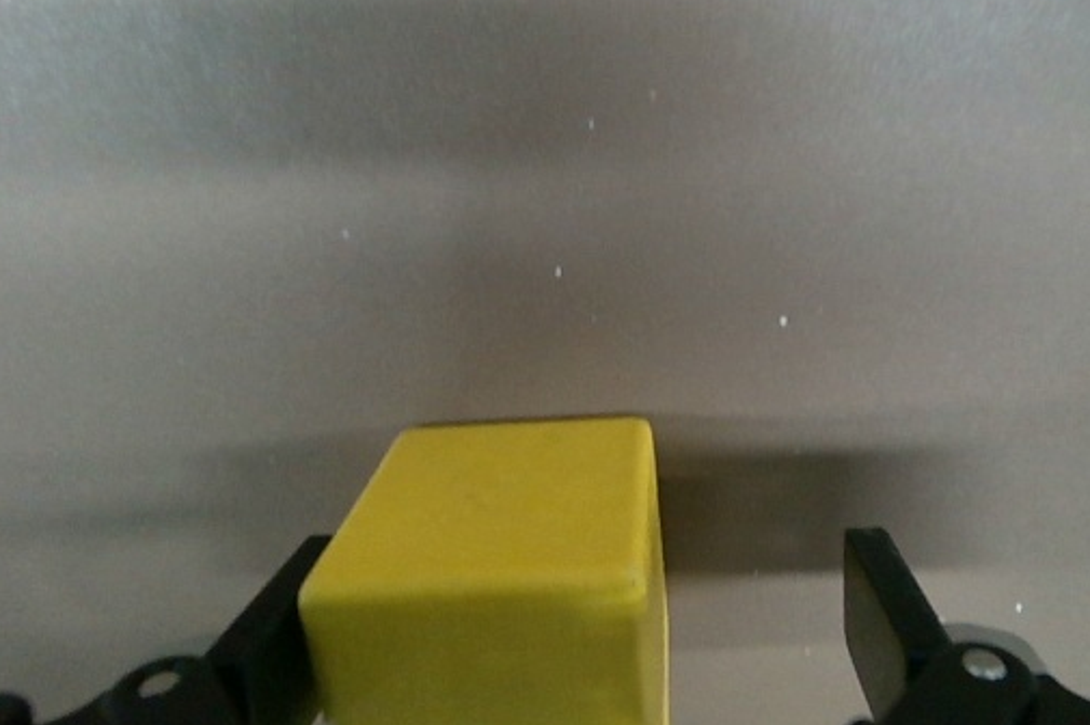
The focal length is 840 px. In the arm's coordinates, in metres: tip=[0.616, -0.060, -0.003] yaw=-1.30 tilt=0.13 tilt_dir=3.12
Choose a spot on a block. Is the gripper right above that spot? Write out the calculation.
Block: at (495, 587)
Spot straight below the gripper: (600, 549)
Gap right in the picture ≈ -0.010 m
Gap up in the picture ≈ 0.025 m (as if seen from straight overhead; perspective puts the point's pixel below the landing spot)
Picture right, in the arm's axes = (cos(yaw), sin(yaw)) = (cos(-1.30), sin(-1.30)) = (0.267, -0.964)
Picture up, in the arm's axes = (-sin(yaw), cos(yaw)) = (0.964, 0.267)
Move = gap right · picture right + gap up · picture up = -0.010 · (0.267, -0.964) + 0.025 · (0.964, 0.267) = (0.021, 0.016) m
Goal = tip + move = (0.616, -0.060) + (0.021, 0.016) = (0.637, -0.044) m
Length of the move = √(0.021² + 0.016²) = 0.026 m
Lined up (within 0.02 m)? 0.026 ≥ 0.02, so no
